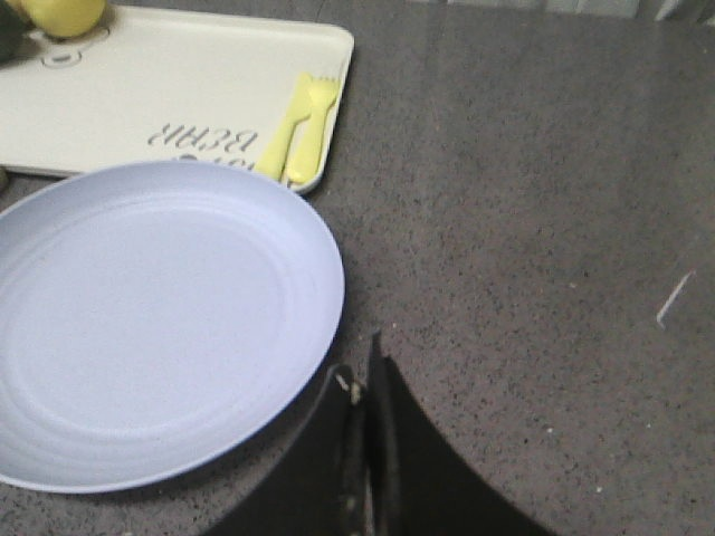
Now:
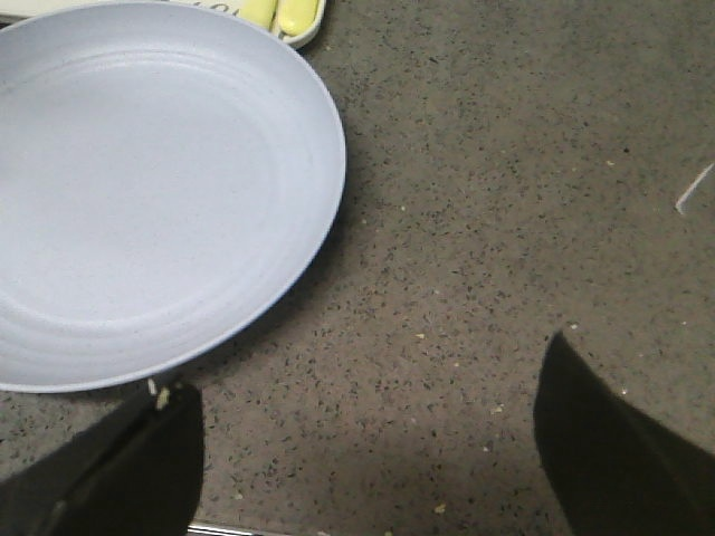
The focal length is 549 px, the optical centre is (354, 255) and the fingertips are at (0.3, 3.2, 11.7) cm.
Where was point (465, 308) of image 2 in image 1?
[452, 414]
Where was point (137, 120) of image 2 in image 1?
[166, 254]
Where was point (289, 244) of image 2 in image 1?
[295, 358]
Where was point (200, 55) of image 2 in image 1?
[220, 201]
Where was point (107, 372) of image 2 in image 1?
[130, 475]
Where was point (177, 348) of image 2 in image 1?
[193, 453]
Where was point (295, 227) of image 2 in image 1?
[300, 343]
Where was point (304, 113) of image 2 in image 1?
[308, 247]
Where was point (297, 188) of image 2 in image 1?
[302, 309]
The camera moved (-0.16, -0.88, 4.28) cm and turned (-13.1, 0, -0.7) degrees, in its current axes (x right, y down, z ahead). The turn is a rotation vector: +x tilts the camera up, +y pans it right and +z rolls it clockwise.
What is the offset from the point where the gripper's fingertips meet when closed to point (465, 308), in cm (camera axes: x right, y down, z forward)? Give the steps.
Same point in image 1: (452, 414)
Lens distortion: small
With the camera's turn undone = (452, 414) rotated by (13.1, 0, 0.7) degrees = (447, 285)
Shift in y = 285 - 308 = -23 px
Pixels from centre = 285 - 255 = 30 px
Depth = (focal length * move down - pixels from centre * move ahead) / shift = (549 * (-0.88) - 30 * 4.28) / (-23) = (-483.12 - 128.4) / (-23) = -611.52 / (-23) = 26.6 cm
Right of the camera = (x - centre x) * depth / focal length = (465 - 354) * 26.6 / 549 = 5.4 cm
Down from the camera = (y - centre y) * depth / focal length = (308 - 255) * 26.6 / 549 = 2.6 cm
From the fingertips = (right, down, depth) - fingertips = (5.4, 2.6, 26.6) - (0.3, 3.2, 11.7) = (5.1, -0.6, 14.9) cm
Between the fingers? no
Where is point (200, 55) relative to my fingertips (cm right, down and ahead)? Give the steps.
Same point in image 1: (220, 201)
Lens distortion: small, but the point shifts too little to triangulate reliably
Estimated depth: about 31.9 cm
Right of the camera: about -8.8 cm
Down from the camera: about -11.5 cm
From the fingertips = (right, down, depth) - fingertips = (-8.8, -11.5, 31.9) - (0.3, 3.2, 11.7) = (-9.1, -14.7, 20.2) cm
Between the fingers? no
